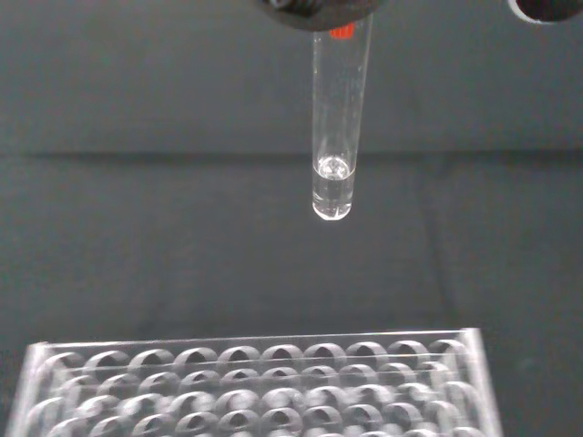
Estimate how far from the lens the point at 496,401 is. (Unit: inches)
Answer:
~14.9 inches
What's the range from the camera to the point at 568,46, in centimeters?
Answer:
~60.5 centimeters
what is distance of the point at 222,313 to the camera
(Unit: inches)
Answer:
~15.9 inches
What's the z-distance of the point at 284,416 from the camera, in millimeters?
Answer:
~357 millimeters
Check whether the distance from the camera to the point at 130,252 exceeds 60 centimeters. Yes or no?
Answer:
No
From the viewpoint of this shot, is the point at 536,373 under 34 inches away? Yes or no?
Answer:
Yes
